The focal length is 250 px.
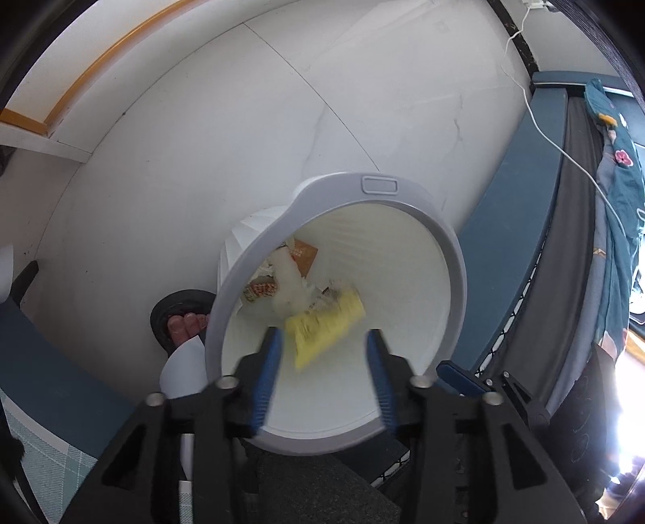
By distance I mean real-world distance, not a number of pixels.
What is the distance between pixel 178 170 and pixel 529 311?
0.514m

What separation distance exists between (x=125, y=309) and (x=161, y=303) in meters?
0.084

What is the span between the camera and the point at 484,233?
15.40 inches

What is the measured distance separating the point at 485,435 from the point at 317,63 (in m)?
0.443

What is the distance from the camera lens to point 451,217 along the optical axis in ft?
1.609

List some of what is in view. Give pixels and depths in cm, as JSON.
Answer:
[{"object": "floor", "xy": [201, 133], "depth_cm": 25.6}, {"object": "bin", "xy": [451, 258], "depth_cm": 16.6}]

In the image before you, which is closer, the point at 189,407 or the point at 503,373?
the point at 189,407

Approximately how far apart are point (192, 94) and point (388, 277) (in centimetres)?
33.5

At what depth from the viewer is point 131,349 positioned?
28.8 cm

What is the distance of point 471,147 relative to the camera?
1.524 ft

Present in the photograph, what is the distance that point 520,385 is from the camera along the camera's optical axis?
0.150m

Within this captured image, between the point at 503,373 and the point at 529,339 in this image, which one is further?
the point at 529,339

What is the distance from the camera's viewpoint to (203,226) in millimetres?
296

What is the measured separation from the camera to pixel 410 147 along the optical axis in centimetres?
39.4

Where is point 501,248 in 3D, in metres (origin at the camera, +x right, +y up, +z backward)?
(0.309, 0.044, -0.343)

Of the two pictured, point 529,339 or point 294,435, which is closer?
point 294,435

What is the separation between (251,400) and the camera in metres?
0.069

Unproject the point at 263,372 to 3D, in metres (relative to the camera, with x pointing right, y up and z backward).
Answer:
(-0.021, -0.035, -0.082)
